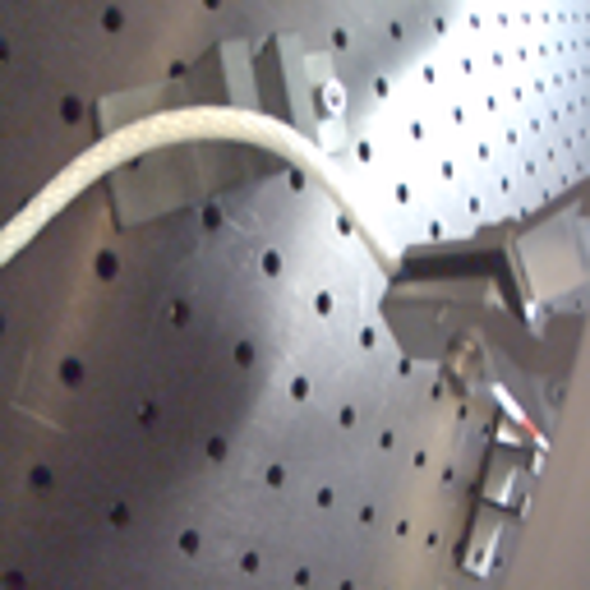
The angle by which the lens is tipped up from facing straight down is 36 deg.
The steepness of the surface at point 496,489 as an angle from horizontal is 32 deg.
